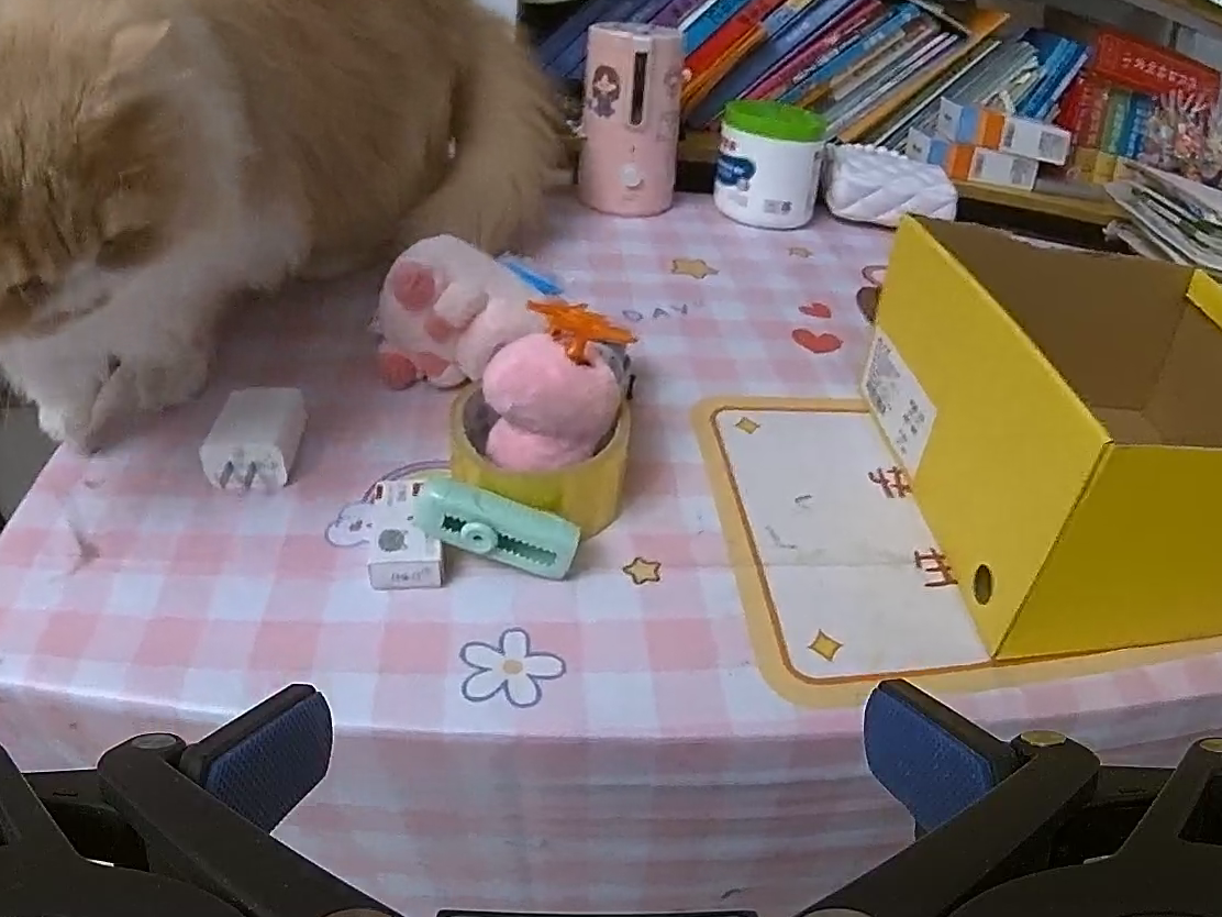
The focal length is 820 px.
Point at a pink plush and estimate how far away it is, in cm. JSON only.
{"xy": [557, 405], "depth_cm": 36.2}
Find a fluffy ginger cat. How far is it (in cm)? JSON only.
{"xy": [179, 117], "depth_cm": 26.0}
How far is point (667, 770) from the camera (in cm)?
30.6
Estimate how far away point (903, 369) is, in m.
0.426
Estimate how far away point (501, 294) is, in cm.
43.7
